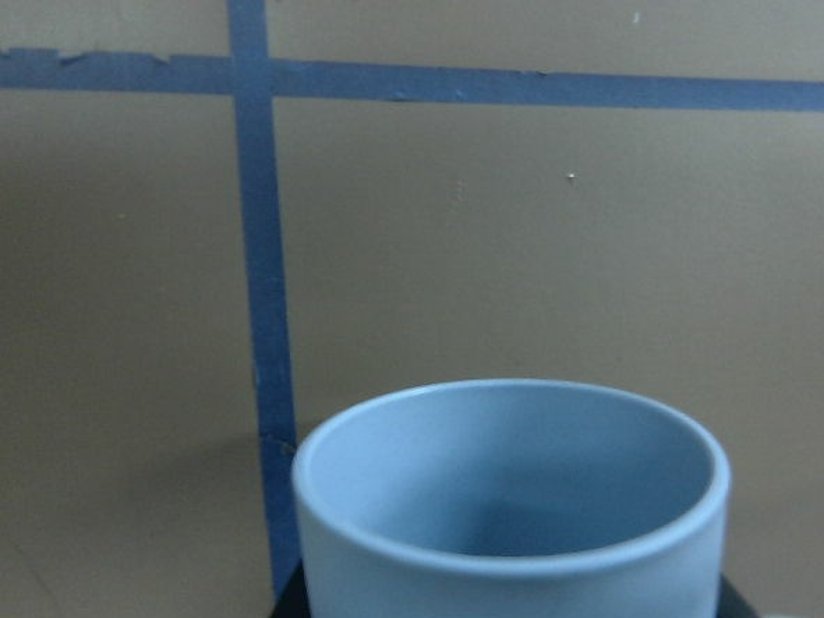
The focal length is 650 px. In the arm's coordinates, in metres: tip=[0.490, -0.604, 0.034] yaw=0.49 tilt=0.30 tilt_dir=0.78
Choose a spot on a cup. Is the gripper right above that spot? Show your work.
Cup: at (497, 523)
Going straight down, the gripper lands at: (496, 569)
Error right in the picture ≈ 0.000 m
Error up in the picture ≈ 0.011 m
Picture right, in the arm's axes = (cos(yaw), sin(yaw)) = (cos(0.49), sin(0.49)) = (0.882, 0.471)
Picture up, in the arm's axes = (-sin(yaw), cos(yaw)) = (-0.471, 0.882)
Move = error right × picture right + error up × picture up = 0.000 × (0.882, 0.471) + 0.011 × (-0.471, 0.882) = (-0.005, 0.010) m
New position = tip + move = (0.490, -0.604) + (-0.005, 0.010) = (0.485, -0.594) m
Length of the move = √((-0.005)² + 0.010²) = 0.011 m
Lined up (within 0.02 m)? 0.011 < 0.02, so yes
